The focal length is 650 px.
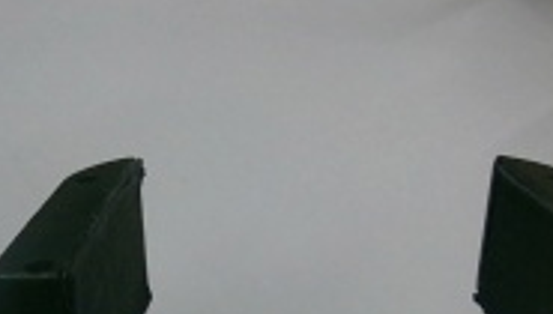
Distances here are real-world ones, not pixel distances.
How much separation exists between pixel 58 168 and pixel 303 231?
0.336 ft

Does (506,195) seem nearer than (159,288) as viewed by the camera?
Yes

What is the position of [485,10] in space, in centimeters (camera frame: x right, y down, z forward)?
(12.6, -8.7, 40.3)

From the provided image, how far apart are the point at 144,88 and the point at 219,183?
0.067 m

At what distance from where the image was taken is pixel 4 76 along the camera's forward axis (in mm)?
299

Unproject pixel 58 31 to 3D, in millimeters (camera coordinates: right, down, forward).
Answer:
(-107, -61, 328)

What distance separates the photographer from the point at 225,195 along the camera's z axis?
10.54 inches

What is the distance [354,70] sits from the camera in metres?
0.342

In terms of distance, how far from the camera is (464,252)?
265mm

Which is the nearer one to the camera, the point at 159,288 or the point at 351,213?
the point at 159,288

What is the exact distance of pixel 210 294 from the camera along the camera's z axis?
9.07 inches

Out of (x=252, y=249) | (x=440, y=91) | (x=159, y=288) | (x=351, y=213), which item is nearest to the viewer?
(x=159, y=288)

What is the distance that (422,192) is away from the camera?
286 millimetres

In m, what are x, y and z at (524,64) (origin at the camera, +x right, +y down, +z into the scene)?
(0.138, -0.051, 0.370)

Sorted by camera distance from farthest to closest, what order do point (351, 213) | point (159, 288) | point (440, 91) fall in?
point (440, 91), point (351, 213), point (159, 288)

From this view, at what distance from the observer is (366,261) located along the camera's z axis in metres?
0.254

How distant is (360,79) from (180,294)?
16.0 cm

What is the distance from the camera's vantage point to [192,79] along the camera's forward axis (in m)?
0.317

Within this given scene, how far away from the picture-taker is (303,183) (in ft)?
0.916

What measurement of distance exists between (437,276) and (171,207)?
109 mm

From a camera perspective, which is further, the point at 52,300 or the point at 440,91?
the point at 440,91

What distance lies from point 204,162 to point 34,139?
0.072 metres

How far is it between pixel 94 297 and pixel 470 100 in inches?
11.37
